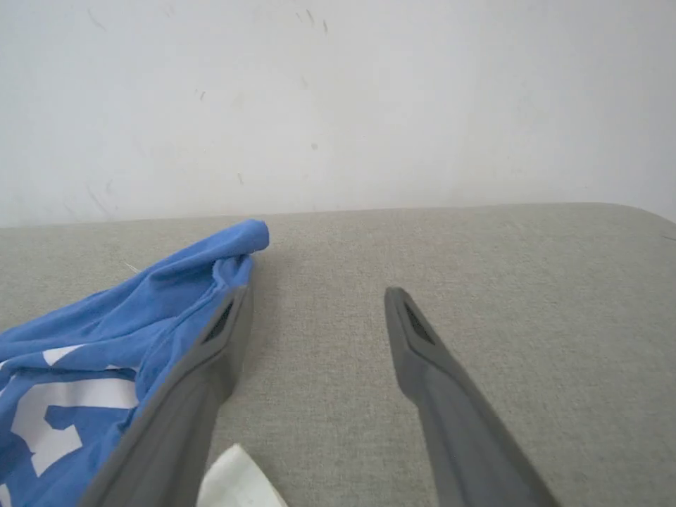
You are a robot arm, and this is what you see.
Quick one: depth of the spot at <144, 231>? In meters, please. No need to be exact.
0.40 m.
i need the depth for the spot at <63, 148>
In meters, please. No need to be exact.
0.54 m.
Determine whether the spot at <72, 273> or the spot at <136, 384> is closer to the camera.
The spot at <136, 384>.
